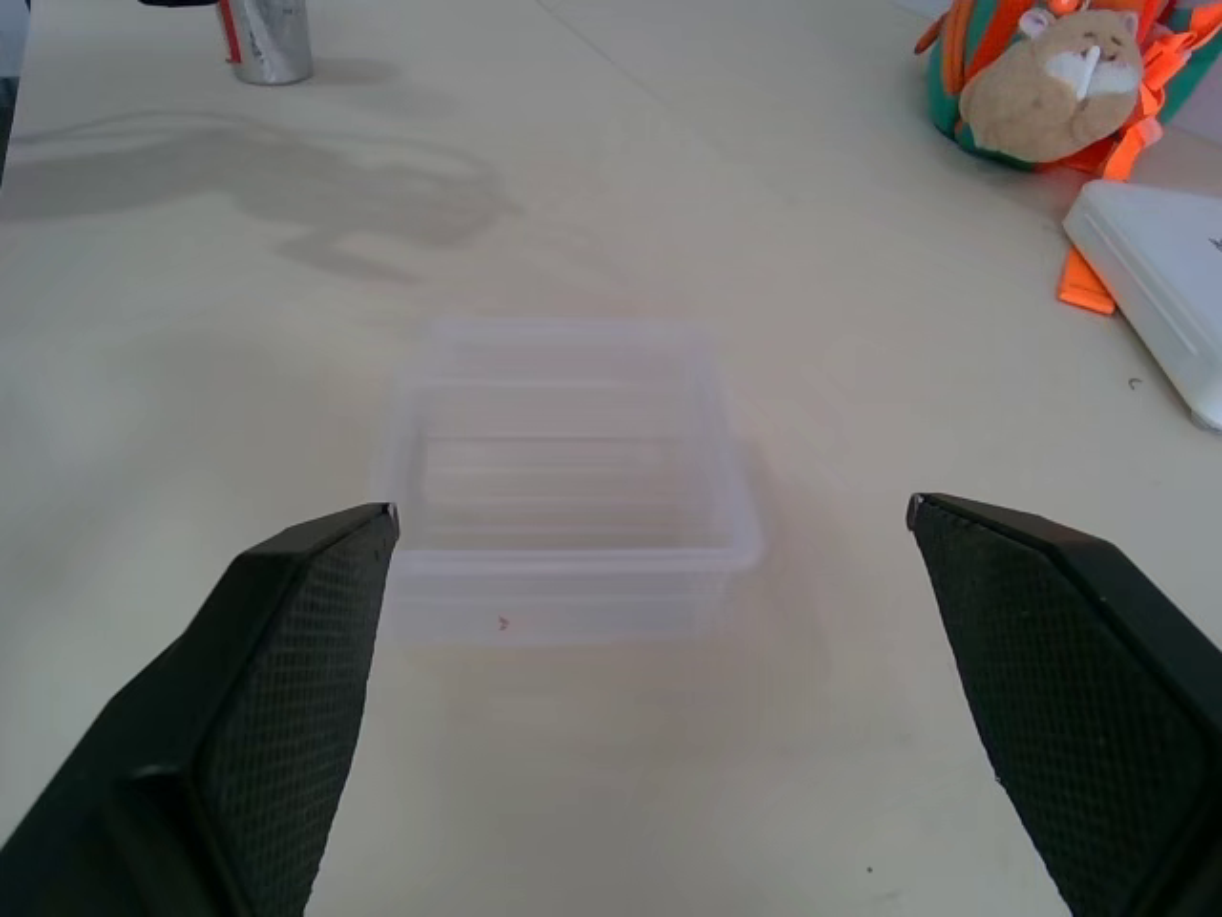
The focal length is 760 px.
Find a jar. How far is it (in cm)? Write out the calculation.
Location: (270, 37)
Edges: (226, 42), (310, 42)
Size in pixels = 310 - 226 = 84 px
True size ≈ 4.9 cm
Distance from the camera = focal length · true size / size in pixels = 760 · 4.9 / 84 = 44.3 cm
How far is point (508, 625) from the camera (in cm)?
21.3
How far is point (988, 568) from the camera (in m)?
0.08
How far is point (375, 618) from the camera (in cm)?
9.4
